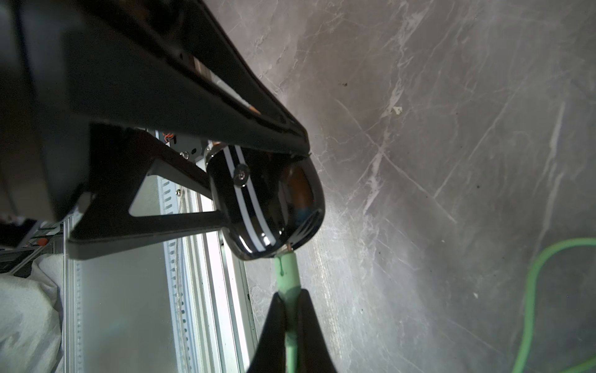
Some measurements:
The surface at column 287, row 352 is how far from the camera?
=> Depth: 0.078 metres.
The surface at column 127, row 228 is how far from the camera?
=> Depth: 0.090 metres.
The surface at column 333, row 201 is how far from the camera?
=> Depth: 0.195 metres.
